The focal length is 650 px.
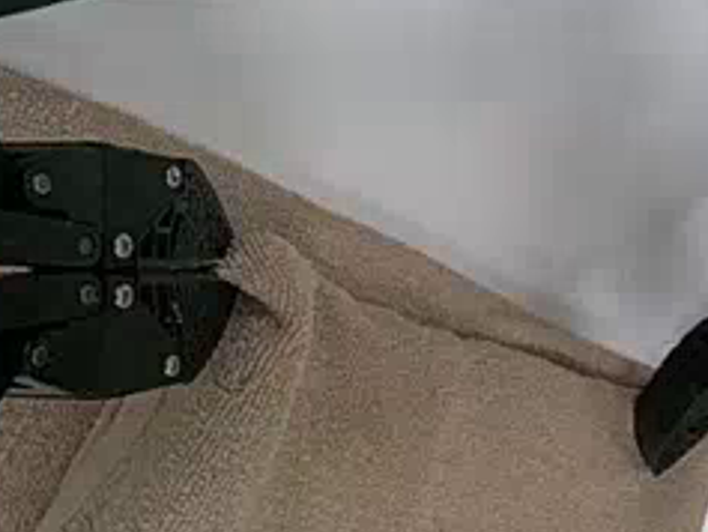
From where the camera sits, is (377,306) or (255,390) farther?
(377,306)

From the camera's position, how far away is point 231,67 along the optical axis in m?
0.261

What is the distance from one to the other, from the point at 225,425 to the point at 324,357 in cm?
4.8

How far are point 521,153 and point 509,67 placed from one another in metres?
0.041

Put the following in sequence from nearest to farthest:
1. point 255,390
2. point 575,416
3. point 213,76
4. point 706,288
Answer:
point 255,390, point 213,76, point 575,416, point 706,288

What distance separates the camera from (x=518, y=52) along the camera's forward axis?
0.299 m

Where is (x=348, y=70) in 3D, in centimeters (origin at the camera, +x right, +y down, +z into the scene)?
(-0.2, -8.2, 27.5)

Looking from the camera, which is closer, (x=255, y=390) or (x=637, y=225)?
(x=255, y=390)

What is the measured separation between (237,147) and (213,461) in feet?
0.387

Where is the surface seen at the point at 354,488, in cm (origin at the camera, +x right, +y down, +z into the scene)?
(0.1, 9.3, 27.3)

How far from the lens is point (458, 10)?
11.34 inches

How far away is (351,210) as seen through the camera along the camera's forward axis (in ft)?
0.920

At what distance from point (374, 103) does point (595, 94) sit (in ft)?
0.391

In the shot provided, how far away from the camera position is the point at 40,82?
0.771ft

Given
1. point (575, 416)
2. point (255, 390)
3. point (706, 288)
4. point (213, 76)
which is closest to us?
point (255, 390)

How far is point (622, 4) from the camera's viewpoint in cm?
31.5

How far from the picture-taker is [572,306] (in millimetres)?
320

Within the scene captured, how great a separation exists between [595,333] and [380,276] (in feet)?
0.428

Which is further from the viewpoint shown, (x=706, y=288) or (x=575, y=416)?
(x=706, y=288)

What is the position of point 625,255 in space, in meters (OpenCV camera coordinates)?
(0.145, -0.006, 0.329)

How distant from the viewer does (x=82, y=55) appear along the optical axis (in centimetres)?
24.6

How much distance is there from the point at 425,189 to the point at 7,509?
7.76 inches

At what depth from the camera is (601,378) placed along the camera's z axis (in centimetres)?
31.4
